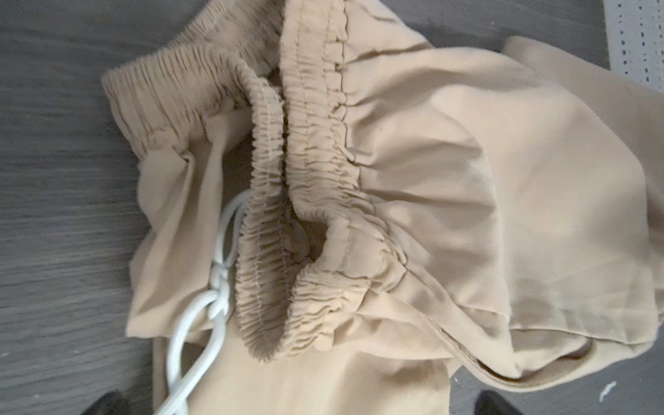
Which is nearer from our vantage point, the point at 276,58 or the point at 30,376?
the point at 30,376

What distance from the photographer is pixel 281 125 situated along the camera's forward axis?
0.16 meters

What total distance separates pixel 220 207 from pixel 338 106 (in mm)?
80

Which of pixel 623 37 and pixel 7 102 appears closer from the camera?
pixel 7 102

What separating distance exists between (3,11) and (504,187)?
0.28m

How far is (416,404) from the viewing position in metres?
0.23

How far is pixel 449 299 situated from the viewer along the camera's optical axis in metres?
0.16

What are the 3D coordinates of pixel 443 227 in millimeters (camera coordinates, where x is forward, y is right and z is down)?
(180, 53, 9)

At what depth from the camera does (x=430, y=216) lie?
0.18 meters

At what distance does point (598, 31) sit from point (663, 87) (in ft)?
0.27

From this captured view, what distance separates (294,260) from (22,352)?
126mm

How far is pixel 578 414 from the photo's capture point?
368mm

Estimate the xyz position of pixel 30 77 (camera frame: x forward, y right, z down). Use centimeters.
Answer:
(14.5, -13.6, -5.5)

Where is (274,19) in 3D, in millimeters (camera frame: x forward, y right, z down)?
(199, -33, -99)

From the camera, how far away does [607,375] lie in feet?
1.31

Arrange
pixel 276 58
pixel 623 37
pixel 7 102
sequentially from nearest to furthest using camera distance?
pixel 7 102, pixel 276 58, pixel 623 37

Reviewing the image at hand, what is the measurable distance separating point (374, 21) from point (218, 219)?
0.14 metres

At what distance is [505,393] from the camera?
0.31 metres

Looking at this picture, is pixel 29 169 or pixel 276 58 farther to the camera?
pixel 276 58

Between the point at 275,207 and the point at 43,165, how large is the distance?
0.11 metres

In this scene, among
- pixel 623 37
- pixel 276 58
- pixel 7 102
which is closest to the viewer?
pixel 7 102

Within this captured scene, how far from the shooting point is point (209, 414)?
0.16 m

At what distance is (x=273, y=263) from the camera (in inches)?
6.22
